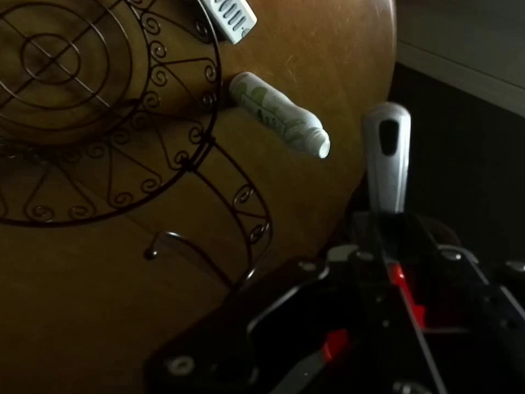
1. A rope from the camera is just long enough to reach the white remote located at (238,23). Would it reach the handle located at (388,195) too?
Yes.
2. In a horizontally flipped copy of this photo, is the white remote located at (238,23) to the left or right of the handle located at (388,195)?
Right.
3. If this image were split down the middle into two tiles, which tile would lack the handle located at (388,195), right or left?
Left.
